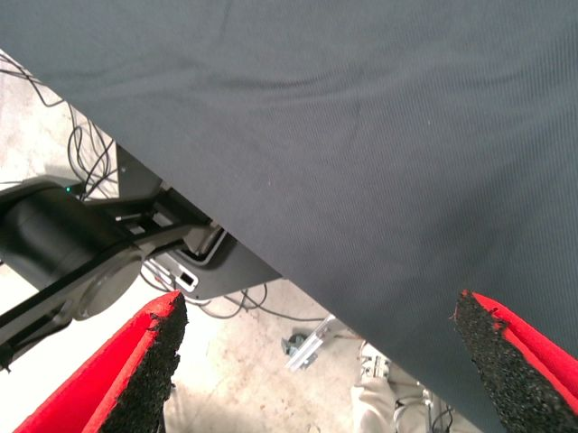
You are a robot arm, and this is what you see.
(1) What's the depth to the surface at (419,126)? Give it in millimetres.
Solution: 153 millimetres.
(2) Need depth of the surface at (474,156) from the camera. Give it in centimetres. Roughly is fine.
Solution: 15 centimetres.
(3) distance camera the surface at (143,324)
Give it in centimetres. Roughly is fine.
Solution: 8 centimetres.
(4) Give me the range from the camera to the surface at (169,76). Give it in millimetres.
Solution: 179 millimetres.
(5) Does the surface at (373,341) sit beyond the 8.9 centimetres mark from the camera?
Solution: Yes.
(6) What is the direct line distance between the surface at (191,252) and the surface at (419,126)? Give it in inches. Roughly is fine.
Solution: 34 inches.
